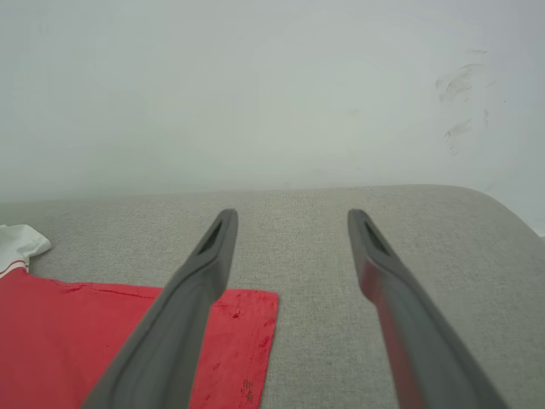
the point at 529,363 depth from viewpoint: 19.9 cm
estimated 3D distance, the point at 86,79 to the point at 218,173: 30.2 cm
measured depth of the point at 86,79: 53.4 cm
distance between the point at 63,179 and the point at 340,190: 64.2 cm
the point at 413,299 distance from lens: 6.9 cm
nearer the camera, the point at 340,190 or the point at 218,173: The point at 340,190
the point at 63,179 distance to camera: 66.8 cm
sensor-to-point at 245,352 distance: 22.5 cm
